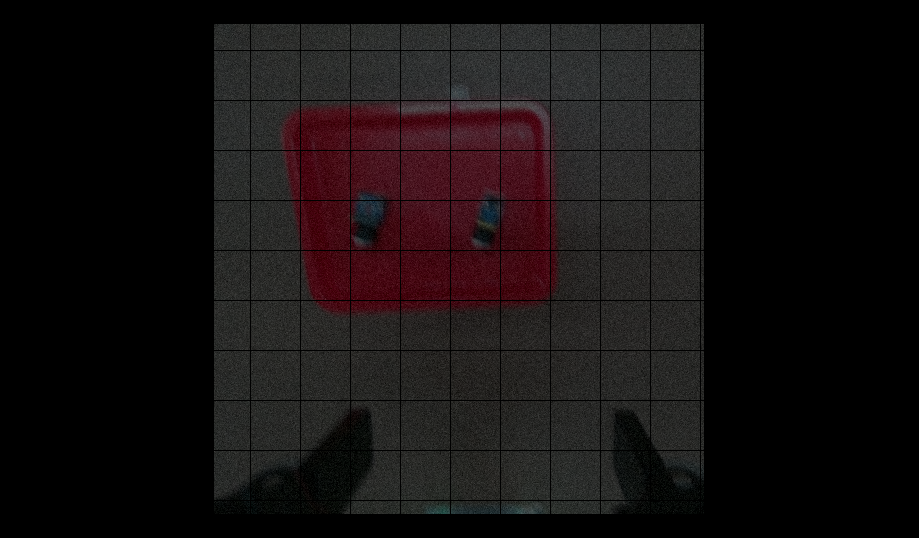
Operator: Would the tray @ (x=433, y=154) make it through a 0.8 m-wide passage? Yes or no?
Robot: yes
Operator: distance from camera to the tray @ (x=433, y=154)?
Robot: 0.531 m
